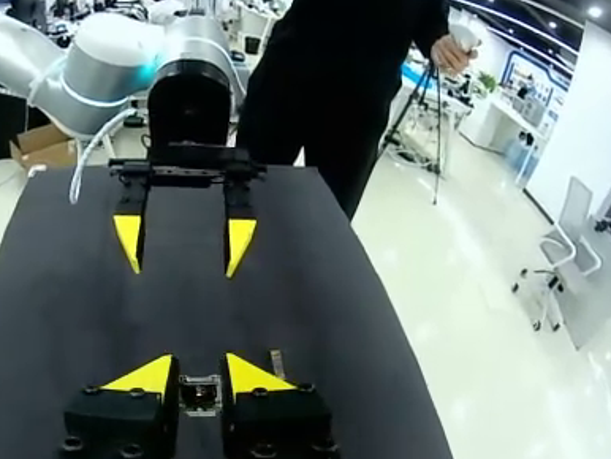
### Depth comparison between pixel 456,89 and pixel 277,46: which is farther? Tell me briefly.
In this photo, of pixel 456,89 and pixel 277,46, the more distant one is pixel 456,89.

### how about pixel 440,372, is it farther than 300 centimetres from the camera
no

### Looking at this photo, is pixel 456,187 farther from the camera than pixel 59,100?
yes

